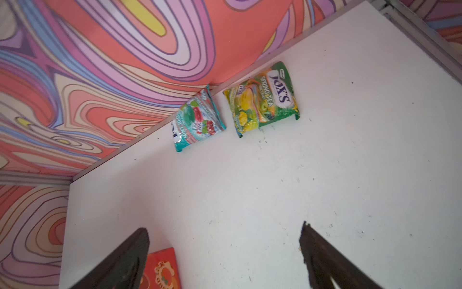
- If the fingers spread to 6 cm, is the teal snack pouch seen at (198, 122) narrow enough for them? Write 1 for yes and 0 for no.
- 0
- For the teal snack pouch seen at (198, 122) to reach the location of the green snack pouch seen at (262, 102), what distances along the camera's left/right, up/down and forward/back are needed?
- right by 14.8 cm, then up by 3.1 cm, then back by 7.4 cm
